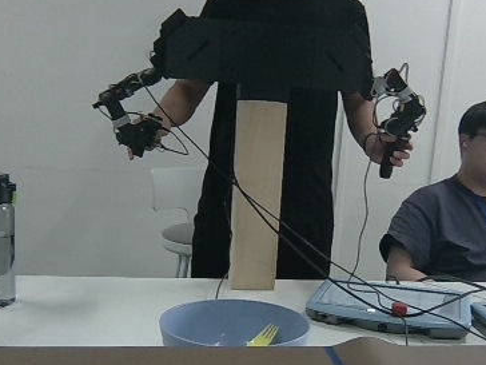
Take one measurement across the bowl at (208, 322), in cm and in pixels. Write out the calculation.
Physical size ≈ 19.6 cm
Edge pixels: (159, 322), (309, 322)
Size in pixels = 309 - 159 = 150 px
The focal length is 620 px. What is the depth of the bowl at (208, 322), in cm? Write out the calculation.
Depth = focal length * physical size / size in pixels = 620 * 19.6 / 150 = 81.0 cm
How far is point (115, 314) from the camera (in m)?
1.093
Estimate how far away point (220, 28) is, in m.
1.178
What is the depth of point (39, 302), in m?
1.124
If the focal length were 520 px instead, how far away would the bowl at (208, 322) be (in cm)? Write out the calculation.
Depth = focal length * physical size / size in pixels = 520 * 19.6 / 150 = 67.9 cm
